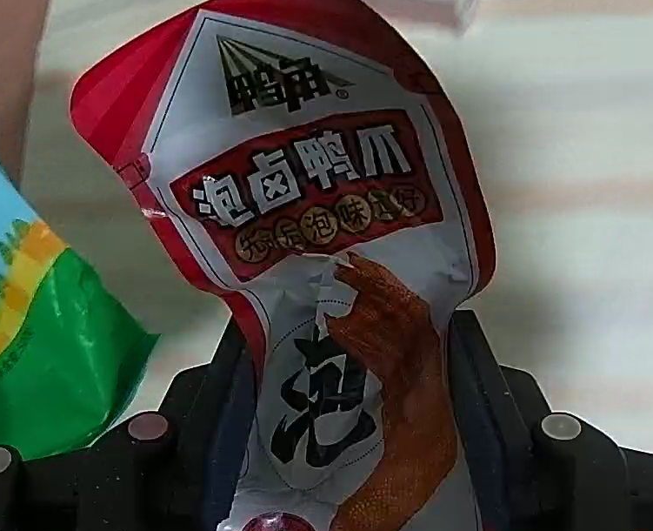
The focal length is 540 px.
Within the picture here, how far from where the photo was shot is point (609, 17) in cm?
18.5

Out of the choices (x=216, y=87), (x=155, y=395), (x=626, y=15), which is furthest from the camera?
(x=155, y=395)

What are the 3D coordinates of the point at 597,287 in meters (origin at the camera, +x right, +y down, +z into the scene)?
(0.105, 0.011, 0.190)

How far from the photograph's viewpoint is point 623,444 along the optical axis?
18.4 cm

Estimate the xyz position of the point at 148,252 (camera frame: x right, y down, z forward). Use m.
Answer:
(-0.092, -0.005, 0.267)

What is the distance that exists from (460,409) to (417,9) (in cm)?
17.0

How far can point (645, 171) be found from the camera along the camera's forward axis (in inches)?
7.18

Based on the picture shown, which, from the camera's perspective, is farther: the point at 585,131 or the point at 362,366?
the point at 585,131

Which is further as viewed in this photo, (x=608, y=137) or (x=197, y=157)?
(x=608, y=137)

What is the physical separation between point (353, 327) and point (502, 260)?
117mm

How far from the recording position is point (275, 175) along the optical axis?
0.10m

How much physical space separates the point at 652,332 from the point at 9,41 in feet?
1.44

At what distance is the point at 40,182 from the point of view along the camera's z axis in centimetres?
30.3

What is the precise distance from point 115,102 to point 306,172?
39mm

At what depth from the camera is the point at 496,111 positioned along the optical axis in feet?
0.67

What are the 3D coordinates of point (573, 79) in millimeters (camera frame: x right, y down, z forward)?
(101, -73, 192)

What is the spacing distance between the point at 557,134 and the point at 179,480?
0.610 feet

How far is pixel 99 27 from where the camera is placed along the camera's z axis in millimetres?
289

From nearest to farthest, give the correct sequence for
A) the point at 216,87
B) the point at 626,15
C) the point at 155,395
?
the point at 216,87 < the point at 626,15 < the point at 155,395

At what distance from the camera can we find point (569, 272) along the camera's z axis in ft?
0.64

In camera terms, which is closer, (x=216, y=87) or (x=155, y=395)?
(x=216, y=87)

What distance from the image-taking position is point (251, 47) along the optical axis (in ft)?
0.29

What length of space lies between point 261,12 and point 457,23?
0.14 m
